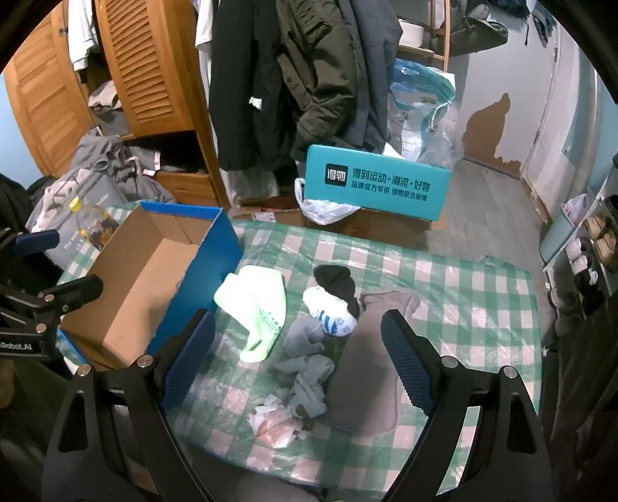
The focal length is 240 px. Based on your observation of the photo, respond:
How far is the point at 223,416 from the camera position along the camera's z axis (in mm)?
256

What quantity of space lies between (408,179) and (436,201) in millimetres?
91

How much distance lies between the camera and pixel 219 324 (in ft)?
1.118

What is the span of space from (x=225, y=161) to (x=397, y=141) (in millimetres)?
467

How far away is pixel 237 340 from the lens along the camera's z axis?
1.074ft

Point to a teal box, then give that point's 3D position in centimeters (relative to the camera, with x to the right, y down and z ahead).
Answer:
(377,187), at (18.1, -14.4, 52.2)

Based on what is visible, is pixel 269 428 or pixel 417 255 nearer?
pixel 269 428

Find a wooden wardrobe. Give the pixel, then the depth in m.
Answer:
(147,73), 0.528 m

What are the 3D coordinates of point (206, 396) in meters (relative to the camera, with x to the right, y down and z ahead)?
(-0.131, 0.208, 0.273)

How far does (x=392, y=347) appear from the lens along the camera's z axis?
0.096 meters

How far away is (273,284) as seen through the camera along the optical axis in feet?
1.191

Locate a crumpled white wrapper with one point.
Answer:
(274, 421)

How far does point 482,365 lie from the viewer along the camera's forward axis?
27.0 cm

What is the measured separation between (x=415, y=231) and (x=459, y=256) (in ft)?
1.361

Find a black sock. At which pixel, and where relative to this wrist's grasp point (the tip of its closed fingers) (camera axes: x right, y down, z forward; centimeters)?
[336,282], offset (5.5, 1.3, 22.7)

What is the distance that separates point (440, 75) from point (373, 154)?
249 millimetres

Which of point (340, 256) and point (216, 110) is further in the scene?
point (216, 110)

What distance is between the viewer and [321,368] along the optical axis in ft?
0.893

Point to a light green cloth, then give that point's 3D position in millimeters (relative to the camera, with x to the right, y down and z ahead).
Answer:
[257,305], at (-63, 84, 347)

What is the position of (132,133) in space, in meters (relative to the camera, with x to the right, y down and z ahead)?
(-0.735, -0.512, 0.769)

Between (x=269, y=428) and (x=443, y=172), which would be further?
(x=443, y=172)

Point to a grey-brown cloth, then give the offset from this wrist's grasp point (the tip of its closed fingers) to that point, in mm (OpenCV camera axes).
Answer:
(367, 371), offset (85, 118, 137)

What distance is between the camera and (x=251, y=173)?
84.8 cm
